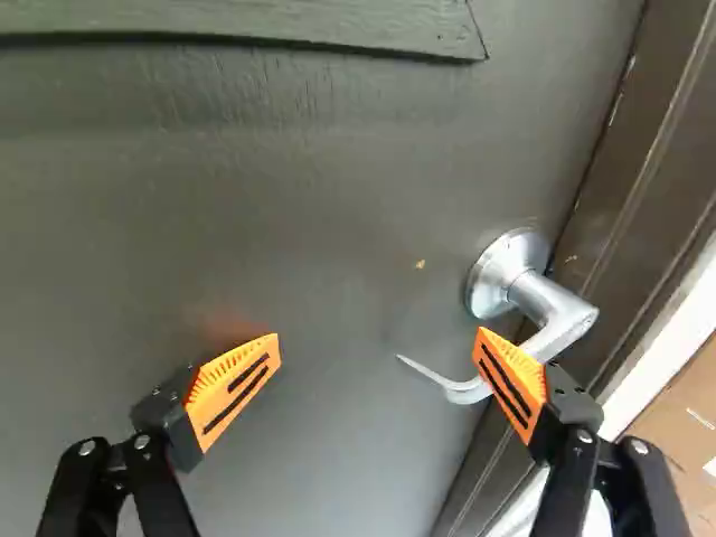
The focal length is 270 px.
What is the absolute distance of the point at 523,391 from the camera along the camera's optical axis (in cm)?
12.6

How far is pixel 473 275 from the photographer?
0.703 ft

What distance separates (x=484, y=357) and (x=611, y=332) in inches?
6.18

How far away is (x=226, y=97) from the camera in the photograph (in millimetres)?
100

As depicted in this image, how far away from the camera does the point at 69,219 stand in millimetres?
96

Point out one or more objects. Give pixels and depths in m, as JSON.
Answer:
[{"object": "silver lever handle", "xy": [548, 299], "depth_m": 0.193}]

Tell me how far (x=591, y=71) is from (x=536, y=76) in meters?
0.052

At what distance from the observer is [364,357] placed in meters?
0.206

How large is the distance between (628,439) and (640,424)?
1.098 metres

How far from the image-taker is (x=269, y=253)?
13.5 cm

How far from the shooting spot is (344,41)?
3.90 inches

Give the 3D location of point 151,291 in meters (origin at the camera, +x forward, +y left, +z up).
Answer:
(0.120, 0.099, -0.006)

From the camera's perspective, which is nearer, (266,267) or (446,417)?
(266,267)

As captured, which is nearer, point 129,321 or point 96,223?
point 96,223

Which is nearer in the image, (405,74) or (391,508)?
(405,74)

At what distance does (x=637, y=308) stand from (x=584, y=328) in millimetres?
70

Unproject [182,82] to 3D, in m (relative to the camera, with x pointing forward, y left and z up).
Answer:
(0.092, 0.065, 0.069)

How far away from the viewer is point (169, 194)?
0.106 metres
